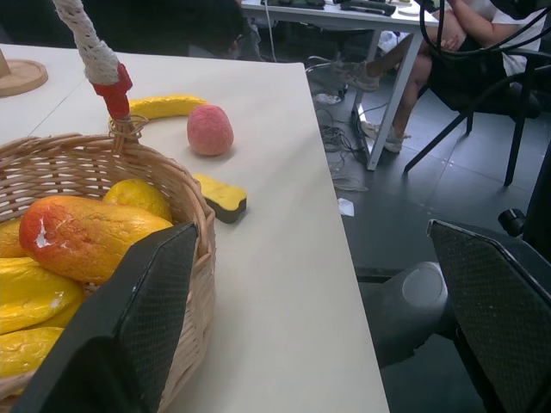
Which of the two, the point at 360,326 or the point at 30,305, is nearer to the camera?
the point at 30,305

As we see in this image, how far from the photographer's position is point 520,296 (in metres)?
0.07

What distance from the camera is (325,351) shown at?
0.861 ft

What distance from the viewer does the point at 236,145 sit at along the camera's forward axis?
47.3 cm

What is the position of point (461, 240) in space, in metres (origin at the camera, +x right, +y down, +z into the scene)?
(0.047, 0.008, 0.085)

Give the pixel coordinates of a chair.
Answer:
[518, 129]

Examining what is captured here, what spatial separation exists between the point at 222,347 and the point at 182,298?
185 millimetres

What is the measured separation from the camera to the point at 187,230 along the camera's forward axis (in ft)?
0.32

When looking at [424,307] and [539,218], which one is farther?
[424,307]

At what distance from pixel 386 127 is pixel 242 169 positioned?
1257 millimetres

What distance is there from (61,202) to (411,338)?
0.43 metres

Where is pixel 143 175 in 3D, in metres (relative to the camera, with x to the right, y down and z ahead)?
(-0.107, -0.027, 0.274)

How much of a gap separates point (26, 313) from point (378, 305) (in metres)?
0.41

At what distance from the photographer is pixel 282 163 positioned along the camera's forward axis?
45.0 cm

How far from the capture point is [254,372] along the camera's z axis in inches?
9.58

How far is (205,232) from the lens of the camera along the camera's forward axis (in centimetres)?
20.1

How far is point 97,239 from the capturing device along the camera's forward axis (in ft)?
0.70

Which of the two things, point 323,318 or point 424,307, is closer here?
point 323,318
